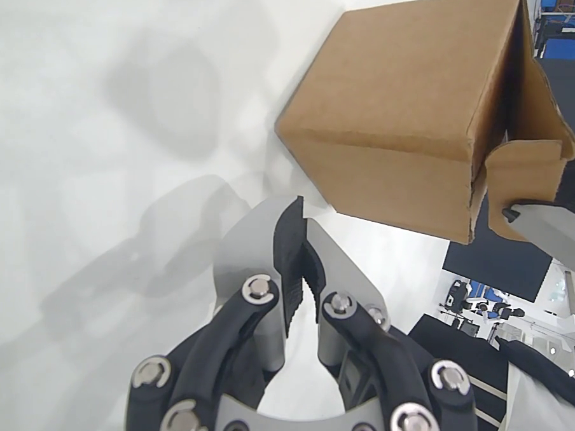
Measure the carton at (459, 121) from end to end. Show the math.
Physical size ≈ 10.4 cm
Edges: (284, 146), (558, 107)
Apparent size = √((558 - 284)² + (146 - 107)²) = 277 px
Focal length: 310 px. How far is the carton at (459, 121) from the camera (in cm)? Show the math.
Depth = focal length · physical size / apparent size = 310 · 10.4 / 277 = 11.6 cm
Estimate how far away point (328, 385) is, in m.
0.29
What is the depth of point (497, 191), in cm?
11.8
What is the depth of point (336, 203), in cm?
18.2
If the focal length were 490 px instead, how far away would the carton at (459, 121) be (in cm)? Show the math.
Depth = focal length · physical size / apparent size = 490 · 10.4 / 277 = 18.4 cm
